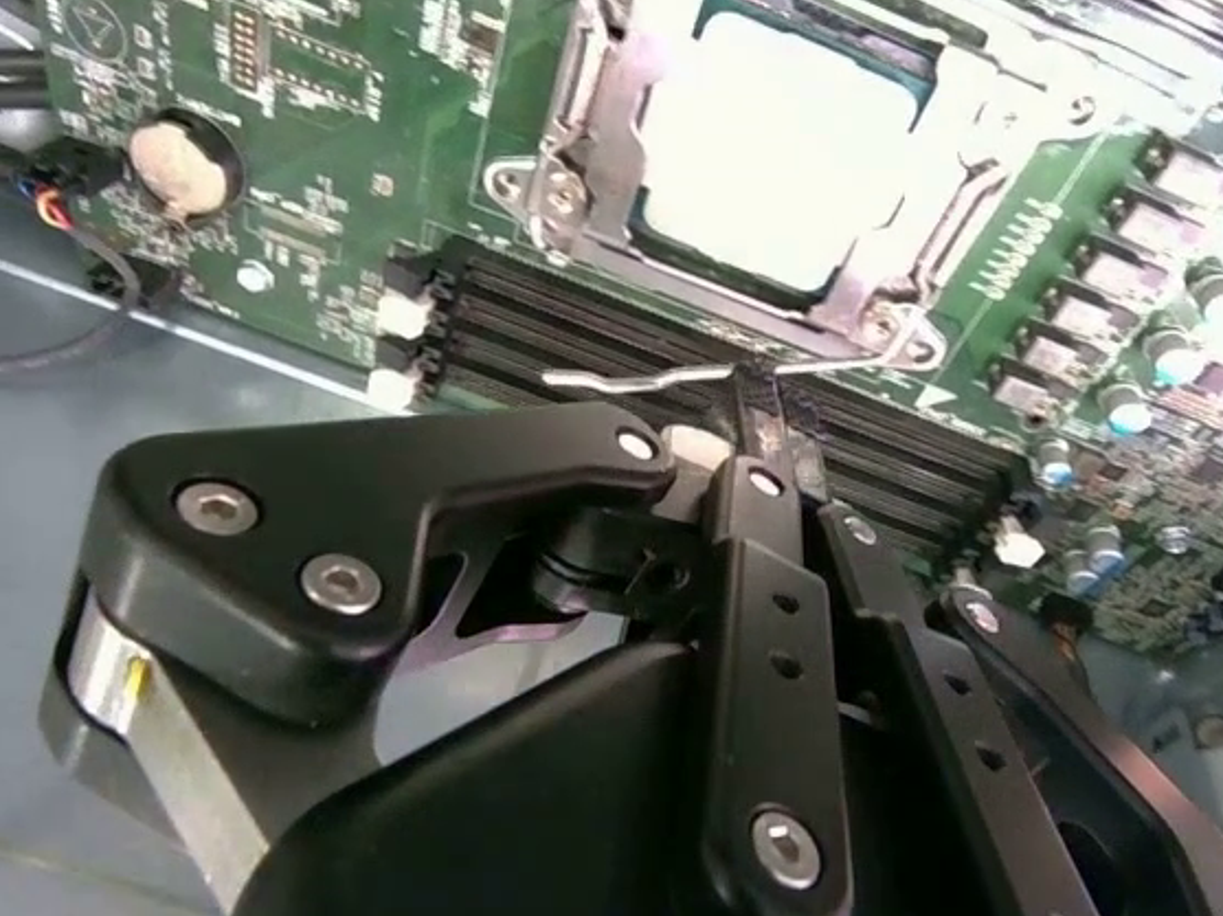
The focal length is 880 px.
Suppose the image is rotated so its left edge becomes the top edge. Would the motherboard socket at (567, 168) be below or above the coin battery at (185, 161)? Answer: below
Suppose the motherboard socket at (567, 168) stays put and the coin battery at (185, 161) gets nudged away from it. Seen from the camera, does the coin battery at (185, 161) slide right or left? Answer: left
